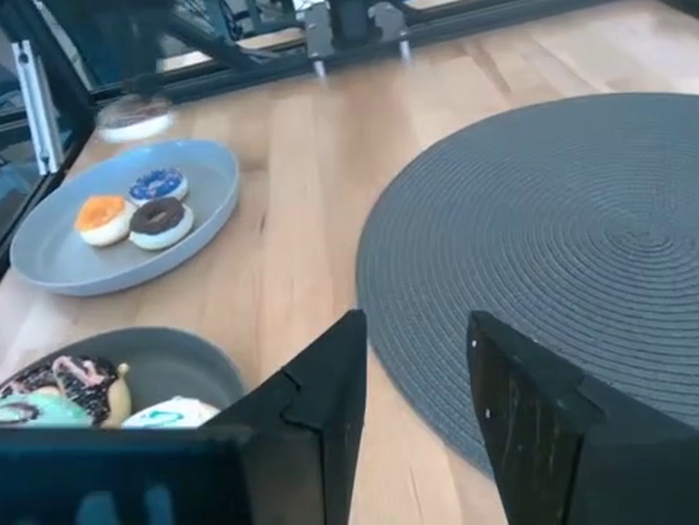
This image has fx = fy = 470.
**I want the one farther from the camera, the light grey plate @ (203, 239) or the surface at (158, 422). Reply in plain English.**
Of the light grey plate @ (203, 239) and the surface at (158, 422), the camera is farther from the light grey plate @ (203, 239).

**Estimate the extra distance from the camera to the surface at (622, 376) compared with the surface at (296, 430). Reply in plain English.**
Behind the surface at (296, 430), at a greater camera distance, sits the surface at (622, 376), by 17.0 cm.

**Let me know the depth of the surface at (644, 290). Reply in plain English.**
The estimated depth of the surface at (644, 290) from the camera is 25.9 cm.

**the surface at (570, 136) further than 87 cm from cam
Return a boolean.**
False

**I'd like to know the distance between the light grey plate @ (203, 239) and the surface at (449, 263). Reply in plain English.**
The Euclidean distance from the light grey plate @ (203, 239) to the surface at (449, 263) measures 18.6 cm.

